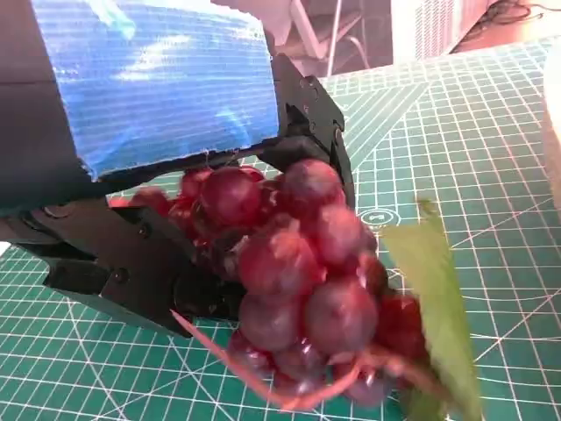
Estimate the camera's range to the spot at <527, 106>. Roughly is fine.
8 inches
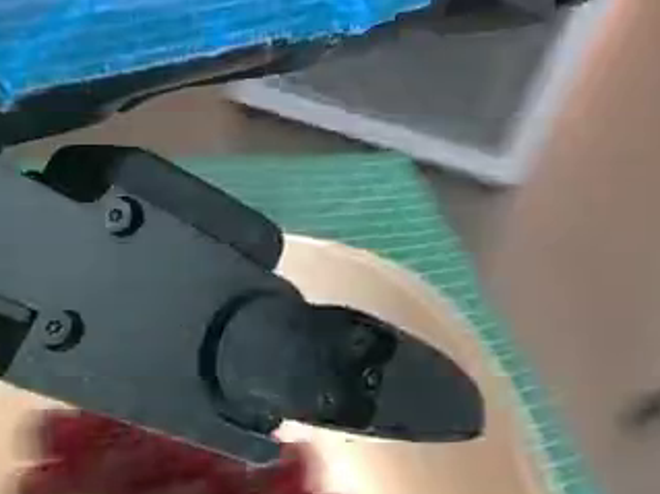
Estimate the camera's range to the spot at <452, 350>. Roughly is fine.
13 inches
